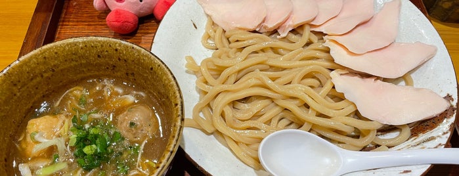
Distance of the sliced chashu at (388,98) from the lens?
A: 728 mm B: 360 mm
B: 360 mm
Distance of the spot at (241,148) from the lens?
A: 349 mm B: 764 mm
A: 349 mm
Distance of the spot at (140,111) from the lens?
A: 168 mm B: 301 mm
B: 301 mm
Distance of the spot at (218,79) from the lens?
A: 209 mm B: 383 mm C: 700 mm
B: 383 mm
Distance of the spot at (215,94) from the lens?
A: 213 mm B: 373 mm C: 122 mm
B: 373 mm
